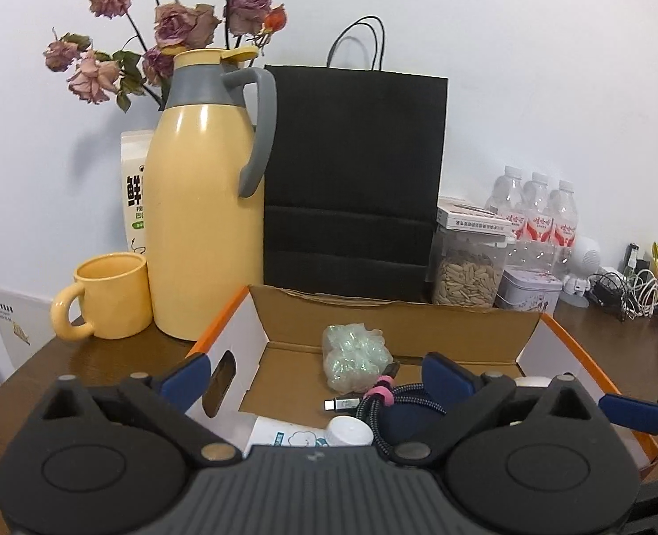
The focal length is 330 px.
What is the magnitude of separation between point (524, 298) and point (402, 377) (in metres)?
0.27

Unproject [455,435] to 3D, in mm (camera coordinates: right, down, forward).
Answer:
(29, 38, 65)

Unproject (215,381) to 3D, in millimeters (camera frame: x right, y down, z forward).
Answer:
(-83, 83, 222)

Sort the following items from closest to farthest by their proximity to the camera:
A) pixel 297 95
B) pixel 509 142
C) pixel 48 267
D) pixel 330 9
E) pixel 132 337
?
pixel 132 337, pixel 297 95, pixel 330 9, pixel 509 142, pixel 48 267

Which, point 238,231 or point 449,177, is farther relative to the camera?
point 449,177

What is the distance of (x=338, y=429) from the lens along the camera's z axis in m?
0.18

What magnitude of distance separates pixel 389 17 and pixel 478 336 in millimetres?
510

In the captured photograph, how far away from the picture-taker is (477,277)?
444 millimetres

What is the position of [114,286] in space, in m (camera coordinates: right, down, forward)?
(-0.229, 0.019, 0.303)

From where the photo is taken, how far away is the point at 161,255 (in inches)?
12.31

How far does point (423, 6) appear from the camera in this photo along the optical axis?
0.42m

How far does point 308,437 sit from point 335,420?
2.0 cm

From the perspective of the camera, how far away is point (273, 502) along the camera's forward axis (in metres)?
0.04

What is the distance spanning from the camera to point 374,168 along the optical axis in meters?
0.42

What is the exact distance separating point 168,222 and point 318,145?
0.732ft

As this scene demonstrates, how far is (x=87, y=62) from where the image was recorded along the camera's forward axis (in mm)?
263

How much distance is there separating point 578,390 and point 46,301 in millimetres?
994

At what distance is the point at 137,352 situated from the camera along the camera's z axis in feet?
1.01

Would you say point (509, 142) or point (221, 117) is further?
point (509, 142)

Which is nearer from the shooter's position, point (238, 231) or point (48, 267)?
point (238, 231)

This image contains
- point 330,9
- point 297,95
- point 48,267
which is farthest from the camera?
point 48,267

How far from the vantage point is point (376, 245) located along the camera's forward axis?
45.3 cm

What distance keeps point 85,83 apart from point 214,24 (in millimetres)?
174
